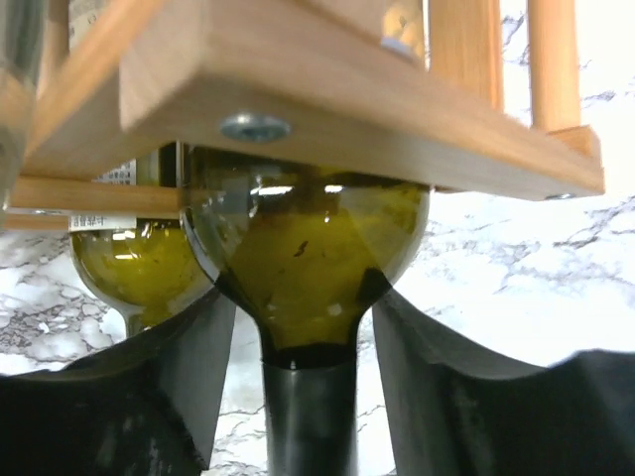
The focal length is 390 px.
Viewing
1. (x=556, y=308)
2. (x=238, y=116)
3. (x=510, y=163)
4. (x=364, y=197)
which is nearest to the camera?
(x=238, y=116)

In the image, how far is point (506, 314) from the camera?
0.877 ft

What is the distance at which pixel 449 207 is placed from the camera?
10.60 inches

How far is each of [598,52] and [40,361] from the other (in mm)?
449

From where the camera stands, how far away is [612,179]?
0.27 meters

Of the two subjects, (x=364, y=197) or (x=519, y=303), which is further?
(x=519, y=303)

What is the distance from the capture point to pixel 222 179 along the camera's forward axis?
9.3 cm

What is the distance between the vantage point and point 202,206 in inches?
3.89

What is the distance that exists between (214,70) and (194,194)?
0.255 ft

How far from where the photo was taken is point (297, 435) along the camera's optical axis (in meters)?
0.10

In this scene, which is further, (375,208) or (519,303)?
(519,303)

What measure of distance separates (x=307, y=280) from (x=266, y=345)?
0.083 ft

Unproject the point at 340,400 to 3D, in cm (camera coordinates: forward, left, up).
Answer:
(10.6, -0.6, -4.4)

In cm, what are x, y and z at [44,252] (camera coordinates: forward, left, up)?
(27.1, 19.5, -0.8)

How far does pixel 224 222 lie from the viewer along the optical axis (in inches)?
3.75

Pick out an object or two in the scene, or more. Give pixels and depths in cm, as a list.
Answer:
- green wine bottle [303,258]: 9.4 cm

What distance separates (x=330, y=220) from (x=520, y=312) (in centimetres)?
22.8

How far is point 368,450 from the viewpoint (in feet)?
0.87
